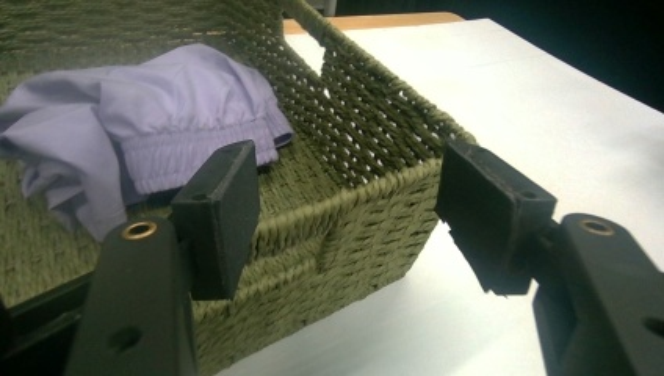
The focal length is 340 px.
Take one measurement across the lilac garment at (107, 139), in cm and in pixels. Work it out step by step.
True size ≈ 20.8 cm
Opposite edges: (22, 179), (258, 70)
Size in pixels = sqrt((258 - 22)^2 + (179 - 70)^2) = 260 px
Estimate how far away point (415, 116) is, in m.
0.191
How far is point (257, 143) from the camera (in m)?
0.268
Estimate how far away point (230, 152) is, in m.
0.098
